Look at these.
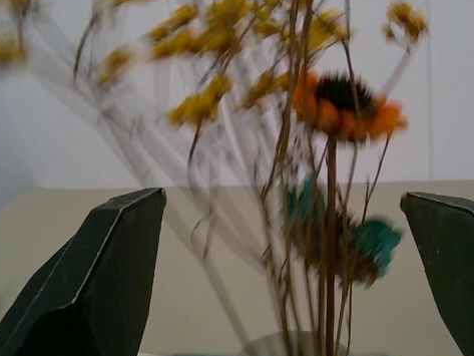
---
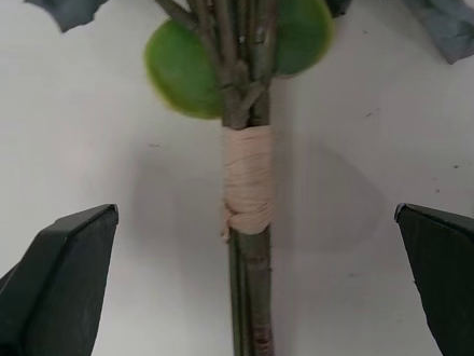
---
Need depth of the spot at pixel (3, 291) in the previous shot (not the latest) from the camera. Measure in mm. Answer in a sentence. Its depth is about 491 millimeters.
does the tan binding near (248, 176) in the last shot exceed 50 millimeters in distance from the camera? yes
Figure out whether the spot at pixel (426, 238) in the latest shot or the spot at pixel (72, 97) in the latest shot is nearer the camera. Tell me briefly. The spot at pixel (426, 238) in the latest shot.
